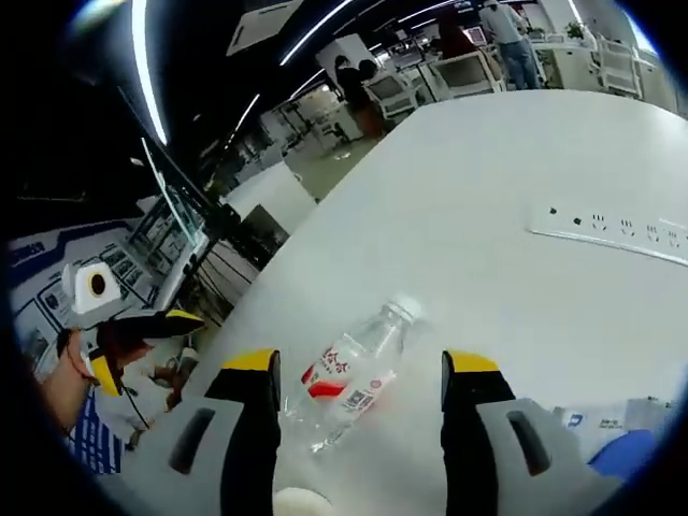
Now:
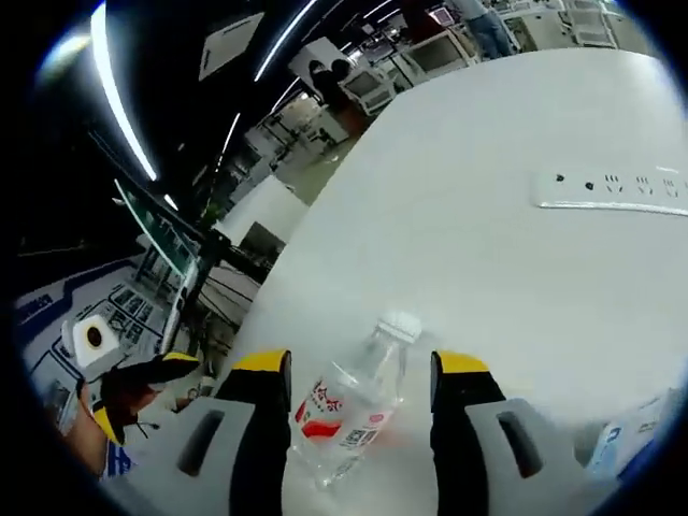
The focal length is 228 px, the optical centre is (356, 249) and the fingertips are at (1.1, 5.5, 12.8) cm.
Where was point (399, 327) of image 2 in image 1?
[404, 308]
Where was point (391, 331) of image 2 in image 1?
[397, 311]
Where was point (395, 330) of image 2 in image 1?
[400, 310]
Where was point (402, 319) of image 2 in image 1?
[407, 303]
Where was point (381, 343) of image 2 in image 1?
[386, 321]
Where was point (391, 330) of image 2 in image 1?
[398, 310]
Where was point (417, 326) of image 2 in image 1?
[417, 310]
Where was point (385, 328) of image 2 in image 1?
[392, 308]
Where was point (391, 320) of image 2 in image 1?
[398, 303]
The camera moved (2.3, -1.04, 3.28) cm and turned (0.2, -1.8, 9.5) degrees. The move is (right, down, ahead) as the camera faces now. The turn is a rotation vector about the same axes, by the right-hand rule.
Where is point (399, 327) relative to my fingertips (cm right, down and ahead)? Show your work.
Match in image 1: (404, 308)
Lens distortion: small
Corrected for the turn = (404, 308) rotated by (-0.2, 1.8, -9.5) degrees = (421, 300)
Disparity in y = 300 − 327 = -27 px
Pixels from centre = 300 − 249 = 51 px
Depth = (focal length × move down − pixels from centre × move ahead) / disparity = (228 × (-1.04) − 51 × 3.28) / (-27) = (-237.12 − 167.28) / (-27) = -404.4 / (-27) = 15.0 cm
Right of the camera ≈ 3.0 cm
Down from the camera ≈ 5.4 cm
From the fingertips = (right, down, depth) − fingertips = (3.0, 5.4, 15.0) − (1.1, 5.5, 12.8) = (1.9, -0.1, 2.2) cm
Between the fingers? no
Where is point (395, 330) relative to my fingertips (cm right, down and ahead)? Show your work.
Match in image 1: (400, 310)
Lens distortion: too large to triangulate
Estimated depth ≈ 14.2 cm
Right of the camera ≈ 2.5 cm
Down from the camera ≈ 5.4 cm
From the fingertips = (right, down, depth) − fingertips = (2.5, 5.4, 14.2) − (1.1, 5.5, 12.8) = (1.4, -0.1, 1.4) cm
Between the fingers? maybe
